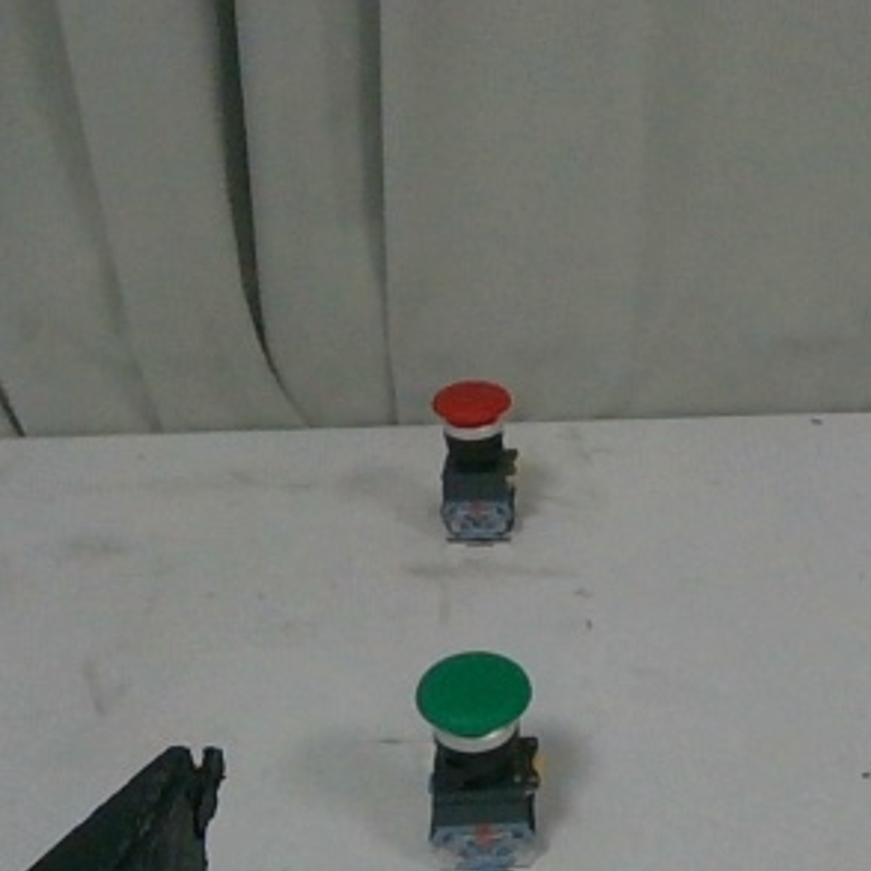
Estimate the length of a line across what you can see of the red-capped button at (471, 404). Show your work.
Physical size: about 3.8 cm
Edges: (432, 404), (509, 404)
Apparent size = 509 - 432 = 77 px
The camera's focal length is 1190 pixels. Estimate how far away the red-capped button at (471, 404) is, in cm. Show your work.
Depth = focal length * physical size / apparent size = 1190 * 3.8 / 77 = 58.7 cm
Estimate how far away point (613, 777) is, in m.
0.462
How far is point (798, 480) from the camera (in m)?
0.652
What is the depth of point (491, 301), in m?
0.660
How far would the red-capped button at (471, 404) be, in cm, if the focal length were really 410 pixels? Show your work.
Depth = focal length * physical size / apparent size = 410 * 3.8 / 77 = 20.2 cm
